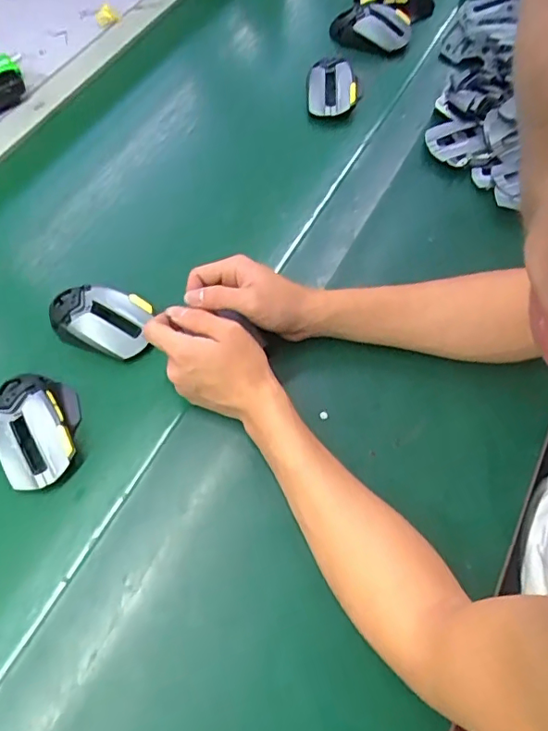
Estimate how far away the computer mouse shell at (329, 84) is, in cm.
69.1
